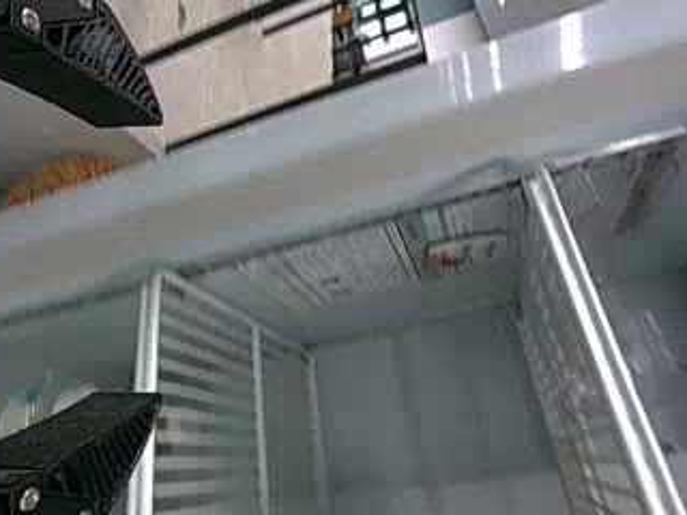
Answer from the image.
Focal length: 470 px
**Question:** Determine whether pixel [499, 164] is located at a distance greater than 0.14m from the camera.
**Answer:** yes

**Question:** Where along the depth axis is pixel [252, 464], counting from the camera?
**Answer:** It's roughly 0.427m from the lens.

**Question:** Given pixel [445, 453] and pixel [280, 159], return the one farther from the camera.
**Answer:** Pixel [445, 453] sits farther back.

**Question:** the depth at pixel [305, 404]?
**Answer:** It's roughly 0.603m from the lens.

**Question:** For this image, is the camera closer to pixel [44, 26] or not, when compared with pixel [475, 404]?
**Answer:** yes

